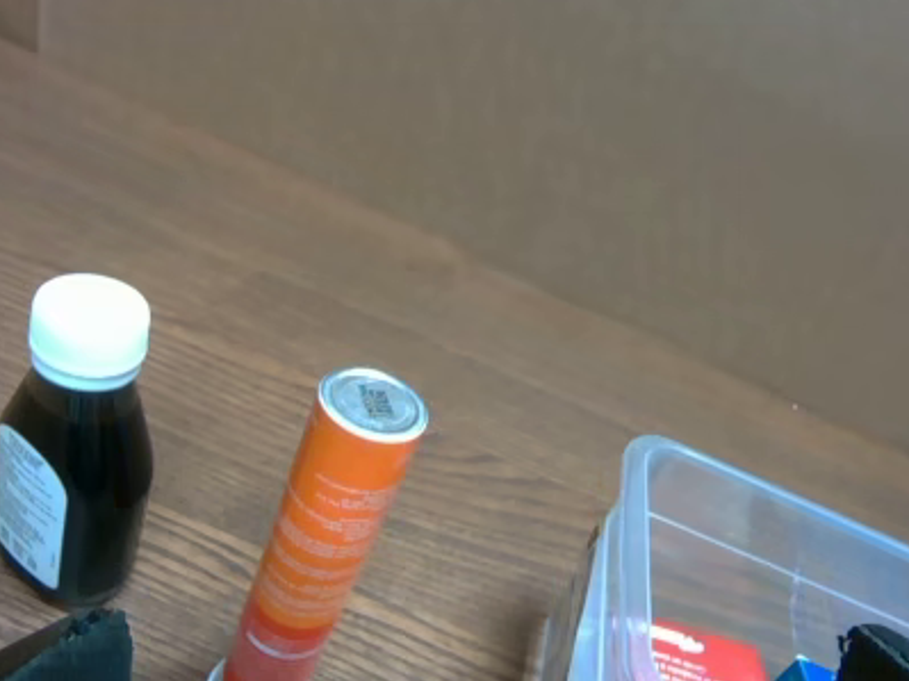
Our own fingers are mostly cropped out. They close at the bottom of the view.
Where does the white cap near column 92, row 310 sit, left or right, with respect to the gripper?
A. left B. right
A.

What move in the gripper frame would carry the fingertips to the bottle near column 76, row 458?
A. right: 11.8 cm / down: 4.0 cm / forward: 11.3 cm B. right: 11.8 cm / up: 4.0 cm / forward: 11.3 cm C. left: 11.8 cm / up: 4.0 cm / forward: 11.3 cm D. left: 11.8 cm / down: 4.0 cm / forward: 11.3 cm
D.

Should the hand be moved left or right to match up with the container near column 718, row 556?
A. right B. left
A.

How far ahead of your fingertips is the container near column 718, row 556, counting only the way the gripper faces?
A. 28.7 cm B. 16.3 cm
B.

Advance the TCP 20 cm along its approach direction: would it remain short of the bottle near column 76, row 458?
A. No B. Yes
A.

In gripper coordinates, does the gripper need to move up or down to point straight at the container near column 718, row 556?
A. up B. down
B.

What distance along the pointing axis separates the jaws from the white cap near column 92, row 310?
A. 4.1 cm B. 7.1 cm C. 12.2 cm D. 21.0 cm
C.

